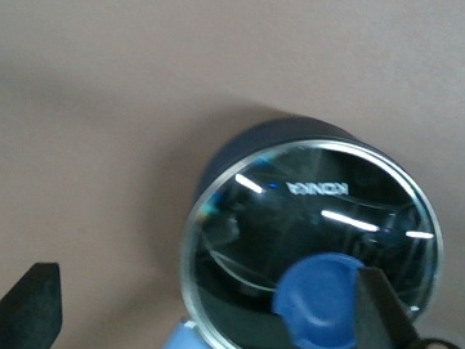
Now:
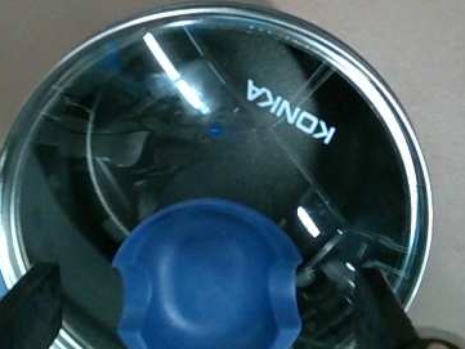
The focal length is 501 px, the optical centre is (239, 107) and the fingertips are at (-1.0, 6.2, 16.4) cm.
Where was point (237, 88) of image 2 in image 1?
[283, 190]
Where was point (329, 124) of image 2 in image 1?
[341, 182]
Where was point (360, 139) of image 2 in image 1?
[361, 178]
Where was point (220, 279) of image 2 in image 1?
[329, 292]
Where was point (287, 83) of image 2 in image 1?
[308, 172]
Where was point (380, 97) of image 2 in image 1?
[359, 150]
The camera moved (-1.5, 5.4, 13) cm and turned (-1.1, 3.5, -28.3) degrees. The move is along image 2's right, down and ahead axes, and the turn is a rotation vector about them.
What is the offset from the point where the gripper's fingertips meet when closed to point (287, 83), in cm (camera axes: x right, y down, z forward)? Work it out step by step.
Same point in image 1: (308, 172)
Lens distortion: small
Corrected for the turn = (308, 172) rotated by (1.1, -3.5, 28.3) degrees = (242, 180)
Disparity in y = 180 - 83 = 97 px
Pixels from centre = 180 - 107 = 73 px
Depth = (focal length · move down - pixels from centre · move ahead) / disparity = (501 · 5.4 - 73 · 13) / 97 = (2705.4 - 949) / 97 = 1756.4 / 97 = 18.1 cm
Right of the camera = (x - centre x) · depth / focal length = (287 - 239) · 18.1 / 501 = 1.7 cm
Down from the camera = (y - centre y) · depth / focal length = (83 - 107) · 18.1 / 501 = -0.9 cm
From the fingertips = (right, down, depth) - fingertips = (1.7, -0.9, 18.1) - (-1.0, 6.2, 16.4) = (2.7, -7.1, 1.7) cm
Would closing now pinch that exact spot? no
